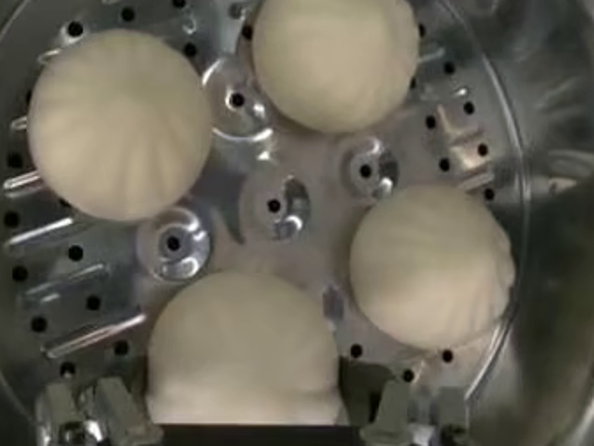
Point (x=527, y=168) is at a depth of 302 millimetres.
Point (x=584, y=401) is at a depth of 232 millimetres.
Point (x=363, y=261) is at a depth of 269 millimetres.
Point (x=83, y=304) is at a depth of 241 millimetres.
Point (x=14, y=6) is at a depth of 222 millimetres.
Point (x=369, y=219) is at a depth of 276 millimetres.
